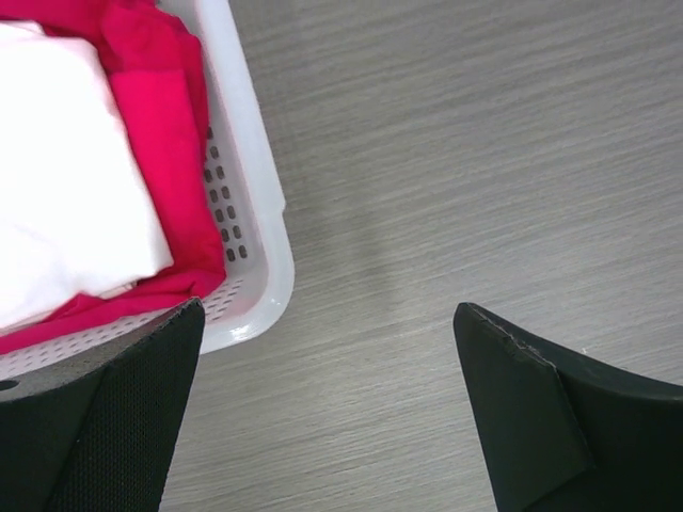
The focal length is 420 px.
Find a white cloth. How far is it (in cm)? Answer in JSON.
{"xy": [81, 232], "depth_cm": 26.8}
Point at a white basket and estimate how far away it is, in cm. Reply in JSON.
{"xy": [245, 181], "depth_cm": 22.5}
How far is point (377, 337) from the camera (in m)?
0.325
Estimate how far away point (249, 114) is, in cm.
22.0
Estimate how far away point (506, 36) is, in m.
0.318
